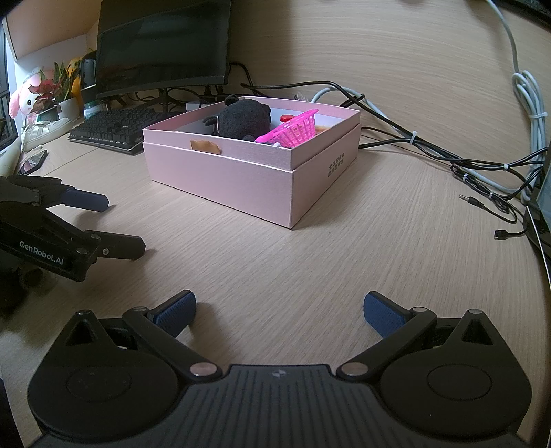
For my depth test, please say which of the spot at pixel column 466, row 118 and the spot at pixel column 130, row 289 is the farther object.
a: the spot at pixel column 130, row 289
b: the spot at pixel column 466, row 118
b
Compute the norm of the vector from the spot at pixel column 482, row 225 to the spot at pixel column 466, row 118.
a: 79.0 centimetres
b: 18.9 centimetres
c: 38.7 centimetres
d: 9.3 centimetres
b
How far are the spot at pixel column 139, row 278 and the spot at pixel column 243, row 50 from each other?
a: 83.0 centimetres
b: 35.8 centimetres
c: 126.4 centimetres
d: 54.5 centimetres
d
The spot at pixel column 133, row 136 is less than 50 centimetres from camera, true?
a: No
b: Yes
b
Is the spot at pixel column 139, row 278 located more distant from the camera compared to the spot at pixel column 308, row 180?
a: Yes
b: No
b
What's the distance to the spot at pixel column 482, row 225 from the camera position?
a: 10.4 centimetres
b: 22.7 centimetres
b
